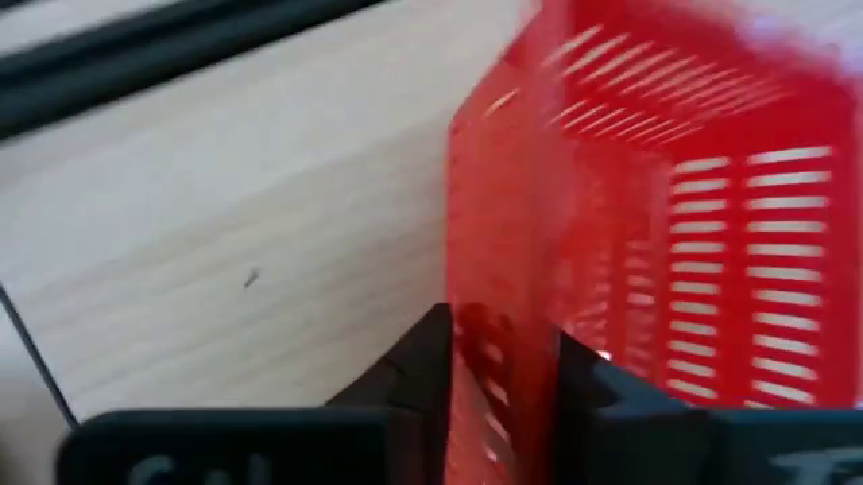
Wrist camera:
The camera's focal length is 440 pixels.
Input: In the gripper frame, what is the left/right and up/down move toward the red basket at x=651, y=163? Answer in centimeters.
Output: 6.5 centimeters to the right; 3.1 centimeters up
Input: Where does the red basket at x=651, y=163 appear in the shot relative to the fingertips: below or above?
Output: above
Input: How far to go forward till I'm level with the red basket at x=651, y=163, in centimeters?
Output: 5.6 centimeters
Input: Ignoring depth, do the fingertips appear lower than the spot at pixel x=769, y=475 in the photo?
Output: no
